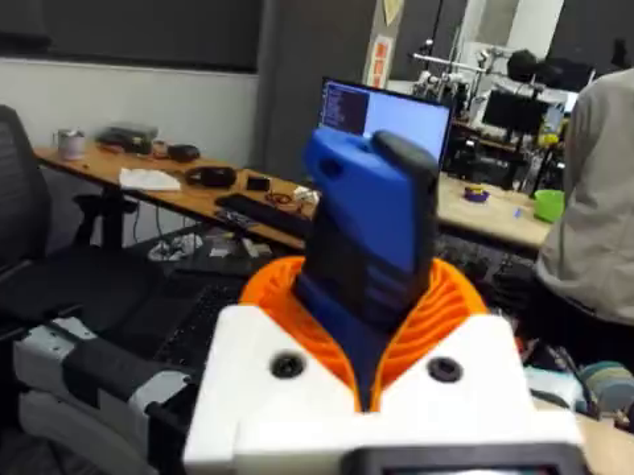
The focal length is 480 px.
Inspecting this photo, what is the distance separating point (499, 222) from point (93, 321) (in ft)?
5.525

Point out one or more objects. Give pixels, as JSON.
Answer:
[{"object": "blue screwdriver", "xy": [370, 238]}]

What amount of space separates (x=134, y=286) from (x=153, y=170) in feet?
1.576

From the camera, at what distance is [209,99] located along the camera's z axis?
10.007ft

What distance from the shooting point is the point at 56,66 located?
2193 mm

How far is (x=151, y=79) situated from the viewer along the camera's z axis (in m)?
2.640

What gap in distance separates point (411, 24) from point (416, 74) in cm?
63.9

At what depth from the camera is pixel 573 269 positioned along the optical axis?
3.916 feet

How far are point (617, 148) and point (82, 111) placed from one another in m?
2.259

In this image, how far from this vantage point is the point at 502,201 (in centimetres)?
249.0

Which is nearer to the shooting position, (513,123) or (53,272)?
(53,272)

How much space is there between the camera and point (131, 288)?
1773 millimetres

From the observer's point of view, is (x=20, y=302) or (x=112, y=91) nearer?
(x=20, y=302)

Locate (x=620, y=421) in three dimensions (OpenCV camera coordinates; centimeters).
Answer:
(65.4, 39.9, 100.5)

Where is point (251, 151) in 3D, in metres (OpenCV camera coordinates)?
(-0.476, -0.638, 3.577)

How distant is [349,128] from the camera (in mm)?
1665

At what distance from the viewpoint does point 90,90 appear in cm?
236.5

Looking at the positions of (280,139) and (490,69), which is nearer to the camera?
(280,139)
